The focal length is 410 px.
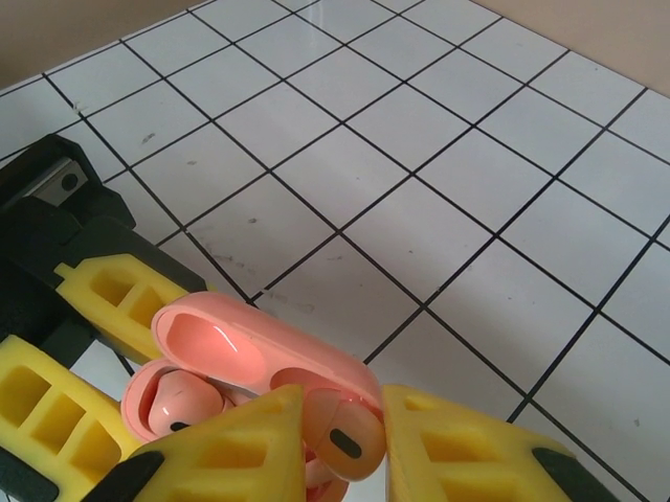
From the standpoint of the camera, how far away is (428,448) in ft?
0.227

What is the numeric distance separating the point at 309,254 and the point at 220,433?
0.957ft

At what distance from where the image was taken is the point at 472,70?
0.490 metres

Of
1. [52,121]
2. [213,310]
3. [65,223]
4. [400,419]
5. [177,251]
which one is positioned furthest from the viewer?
[52,121]

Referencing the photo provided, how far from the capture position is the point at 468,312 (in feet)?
1.090

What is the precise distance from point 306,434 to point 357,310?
9.93 inches

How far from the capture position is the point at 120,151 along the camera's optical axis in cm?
42.3

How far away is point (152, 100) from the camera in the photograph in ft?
1.516

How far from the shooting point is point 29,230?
114 mm

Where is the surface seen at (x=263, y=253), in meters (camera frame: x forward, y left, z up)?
(0.360, 0.062, 0.002)

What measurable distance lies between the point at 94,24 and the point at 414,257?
53.8 centimetres

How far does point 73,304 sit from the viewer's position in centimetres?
11.0

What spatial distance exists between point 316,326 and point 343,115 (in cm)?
24.3

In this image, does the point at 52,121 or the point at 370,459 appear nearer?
the point at 370,459

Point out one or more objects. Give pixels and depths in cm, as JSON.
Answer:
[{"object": "pink earbud", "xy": [343, 437], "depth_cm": 8.3}]

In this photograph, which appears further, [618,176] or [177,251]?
[618,176]

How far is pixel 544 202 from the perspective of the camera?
1.277 feet

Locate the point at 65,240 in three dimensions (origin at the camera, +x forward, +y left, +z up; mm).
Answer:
(115, 76, 4)
